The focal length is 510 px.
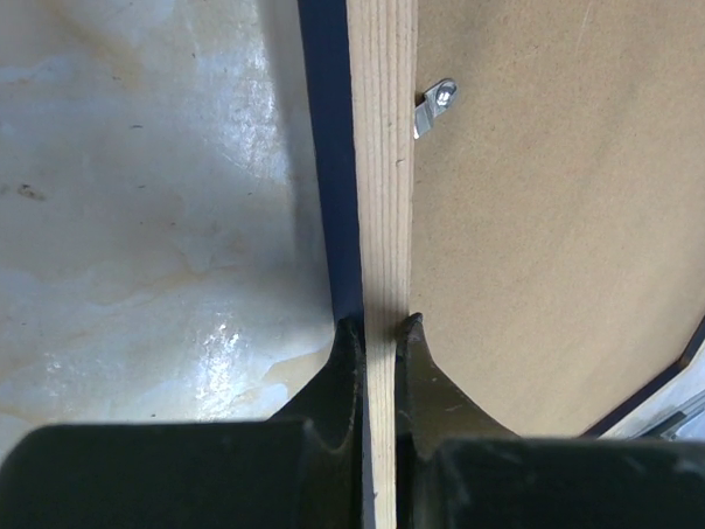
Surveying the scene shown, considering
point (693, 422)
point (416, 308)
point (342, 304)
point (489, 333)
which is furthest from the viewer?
point (693, 422)

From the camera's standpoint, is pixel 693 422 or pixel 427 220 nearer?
pixel 427 220

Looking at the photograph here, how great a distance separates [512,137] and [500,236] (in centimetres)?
3.9

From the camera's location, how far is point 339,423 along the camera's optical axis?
0.077 m

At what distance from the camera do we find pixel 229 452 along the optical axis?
0.110ft

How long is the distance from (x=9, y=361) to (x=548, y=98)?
154 millimetres

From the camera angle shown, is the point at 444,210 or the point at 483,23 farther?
the point at 444,210

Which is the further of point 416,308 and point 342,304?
point 416,308

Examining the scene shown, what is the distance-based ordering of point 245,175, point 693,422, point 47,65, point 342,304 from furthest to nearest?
1. point 693,422
2. point 342,304
3. point 245,175
4. point 47,65

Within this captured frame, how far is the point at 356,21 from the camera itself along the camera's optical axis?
0.096 m

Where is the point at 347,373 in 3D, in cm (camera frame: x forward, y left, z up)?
(10.3, 0.1, -2.2)

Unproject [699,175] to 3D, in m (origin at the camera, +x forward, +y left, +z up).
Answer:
(0.250, -0.181, 0.046)

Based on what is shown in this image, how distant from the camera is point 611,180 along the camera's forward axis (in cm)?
20.0

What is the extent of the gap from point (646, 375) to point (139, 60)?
475mm

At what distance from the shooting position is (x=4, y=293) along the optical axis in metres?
0.100

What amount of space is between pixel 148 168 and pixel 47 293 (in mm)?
32

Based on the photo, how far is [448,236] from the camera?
15.9cm

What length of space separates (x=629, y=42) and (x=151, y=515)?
18.2cm

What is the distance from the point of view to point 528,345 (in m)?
0.244

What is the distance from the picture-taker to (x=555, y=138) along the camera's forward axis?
6.41 inches

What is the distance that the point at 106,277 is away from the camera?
0.357ft

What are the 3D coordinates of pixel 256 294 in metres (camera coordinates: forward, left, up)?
(0.134, 0.025, -0.008)

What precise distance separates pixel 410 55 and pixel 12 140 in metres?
0.075
